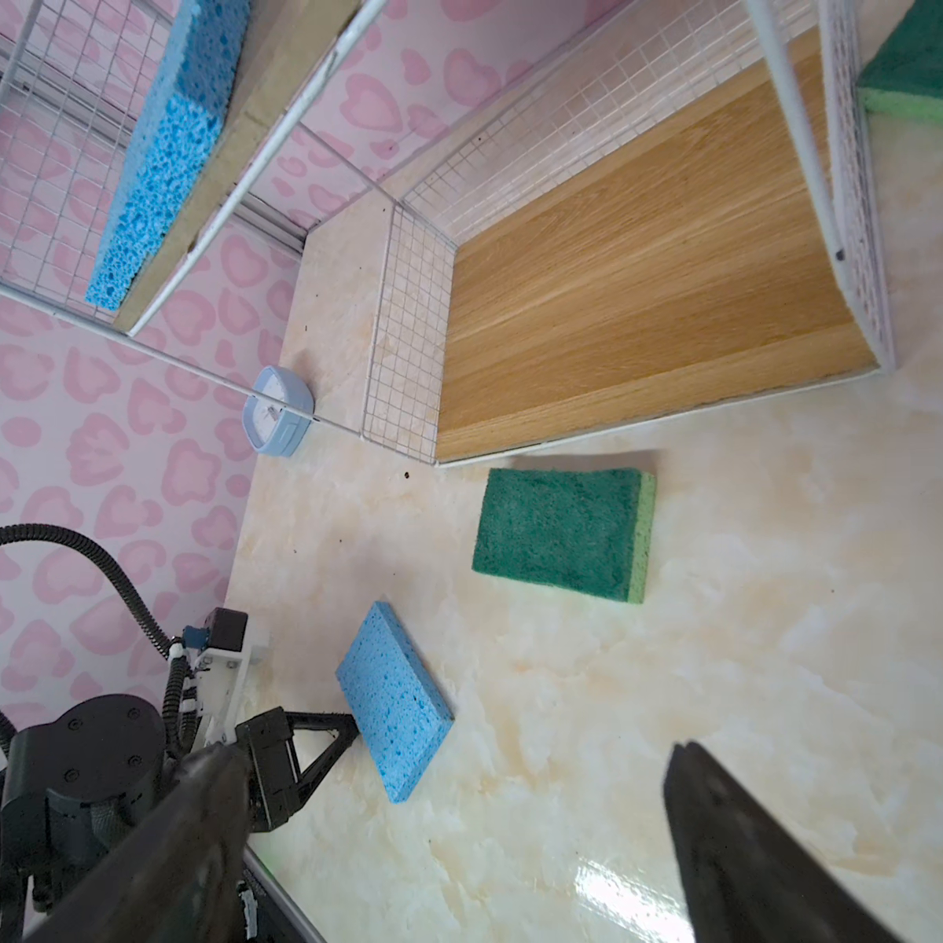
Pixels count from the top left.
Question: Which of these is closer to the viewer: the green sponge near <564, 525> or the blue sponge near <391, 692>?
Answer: green sponge

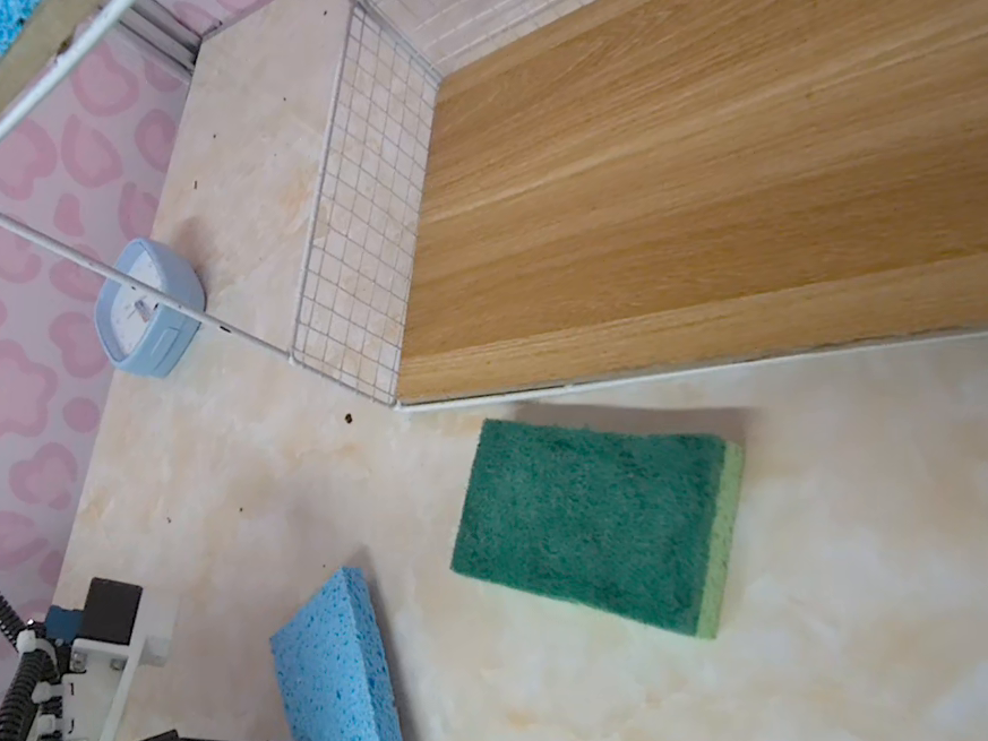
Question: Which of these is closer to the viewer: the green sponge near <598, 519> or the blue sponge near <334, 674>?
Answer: green sponge

